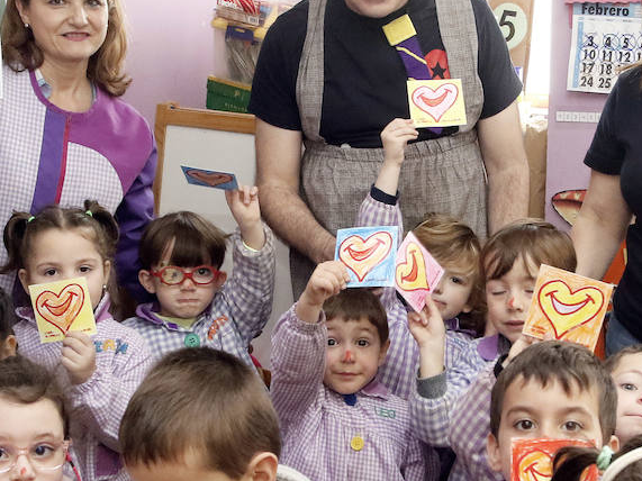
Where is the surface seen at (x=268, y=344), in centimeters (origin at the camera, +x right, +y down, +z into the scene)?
(-19, 38, 456)

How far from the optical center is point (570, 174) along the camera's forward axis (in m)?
4.23

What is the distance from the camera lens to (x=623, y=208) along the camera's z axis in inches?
106

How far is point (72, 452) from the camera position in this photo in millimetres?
2454

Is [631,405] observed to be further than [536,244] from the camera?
No

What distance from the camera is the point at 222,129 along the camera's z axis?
4.42 m

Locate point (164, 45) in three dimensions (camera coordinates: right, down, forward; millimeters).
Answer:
(-565, -707, 4726)

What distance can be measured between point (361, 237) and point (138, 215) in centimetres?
78

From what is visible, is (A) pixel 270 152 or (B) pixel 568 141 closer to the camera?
(A) pixel 270 152

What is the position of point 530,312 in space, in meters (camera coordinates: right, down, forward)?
(0.38, 0.13, 2.28)

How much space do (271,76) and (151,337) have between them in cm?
69

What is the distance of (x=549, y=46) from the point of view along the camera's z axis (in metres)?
4.62

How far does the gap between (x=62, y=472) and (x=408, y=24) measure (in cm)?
136

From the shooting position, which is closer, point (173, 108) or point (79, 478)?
point (79, 478)

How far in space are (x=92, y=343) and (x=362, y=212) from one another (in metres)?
0.64

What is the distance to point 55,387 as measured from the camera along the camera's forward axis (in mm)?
2180

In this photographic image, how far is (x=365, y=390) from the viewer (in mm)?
2757

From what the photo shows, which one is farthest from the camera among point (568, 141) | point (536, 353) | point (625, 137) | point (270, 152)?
point (568, 141)

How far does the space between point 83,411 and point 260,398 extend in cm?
71

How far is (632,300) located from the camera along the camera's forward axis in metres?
2.62

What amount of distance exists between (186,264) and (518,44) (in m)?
2.05

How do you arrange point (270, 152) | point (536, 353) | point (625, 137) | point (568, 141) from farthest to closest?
point (568, 141) → point (270, 152) → point (625, 137) → point (536, 353)

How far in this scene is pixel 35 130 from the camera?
290 centimetres
